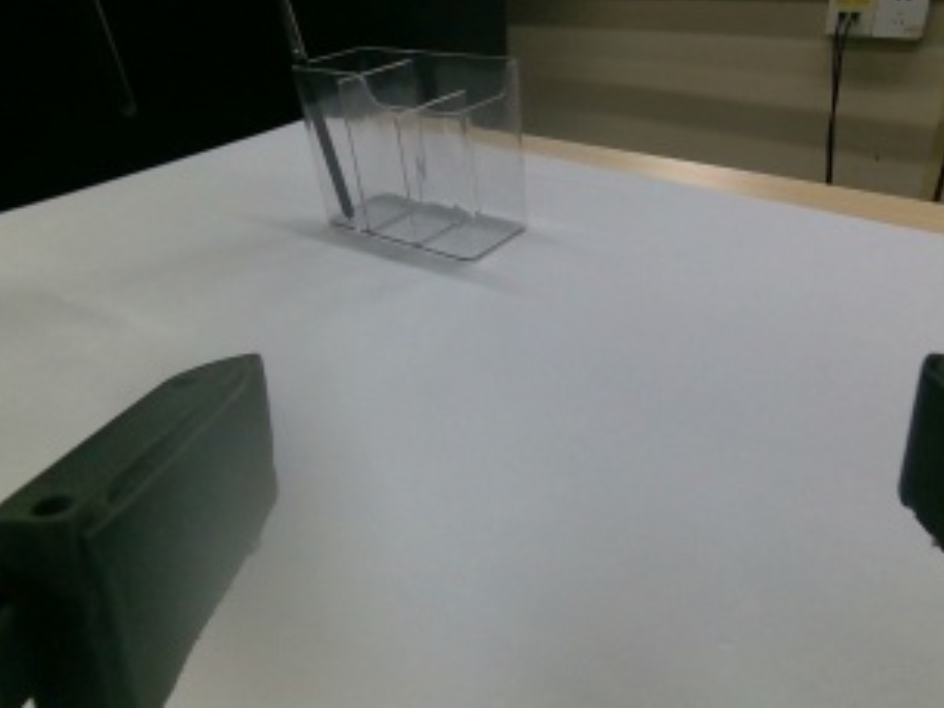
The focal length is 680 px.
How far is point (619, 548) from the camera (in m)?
0.21
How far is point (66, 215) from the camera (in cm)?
49.4
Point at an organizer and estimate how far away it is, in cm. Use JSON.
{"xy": [411, 110], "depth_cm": 35.2}
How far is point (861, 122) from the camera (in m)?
1.36
